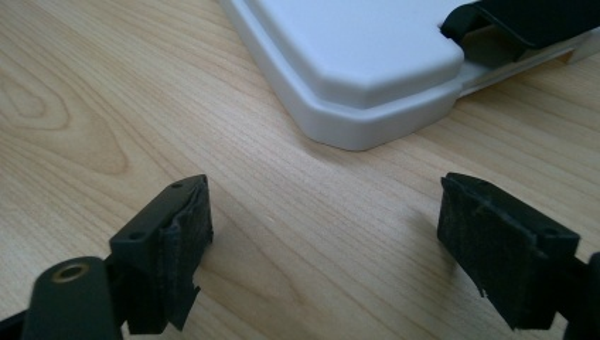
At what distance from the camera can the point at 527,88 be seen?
0.449 feet

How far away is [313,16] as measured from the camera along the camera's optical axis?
11.5 cm

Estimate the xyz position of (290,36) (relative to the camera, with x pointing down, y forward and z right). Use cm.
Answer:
(-4.9, 11.2, -0.3)

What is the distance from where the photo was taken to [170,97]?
0.133 metres

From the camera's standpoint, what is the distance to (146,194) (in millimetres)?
110

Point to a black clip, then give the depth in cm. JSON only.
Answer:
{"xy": [522, 17], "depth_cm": 9.6}

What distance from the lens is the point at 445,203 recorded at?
0.085 m

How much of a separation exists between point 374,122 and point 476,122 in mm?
52

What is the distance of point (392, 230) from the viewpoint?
0.104m

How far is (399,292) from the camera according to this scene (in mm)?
95

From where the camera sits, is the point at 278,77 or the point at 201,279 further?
the point at 278,77

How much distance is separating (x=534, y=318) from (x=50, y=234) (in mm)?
138

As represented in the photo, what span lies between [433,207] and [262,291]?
0.065 m

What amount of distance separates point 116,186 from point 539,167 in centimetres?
15.9

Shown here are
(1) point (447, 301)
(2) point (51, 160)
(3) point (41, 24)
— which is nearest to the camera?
(1) point (447, 301)

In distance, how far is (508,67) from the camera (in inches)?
4.78

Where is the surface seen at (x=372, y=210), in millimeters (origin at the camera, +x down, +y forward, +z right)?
(14, 108, 26)

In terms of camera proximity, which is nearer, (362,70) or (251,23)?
(362,70)
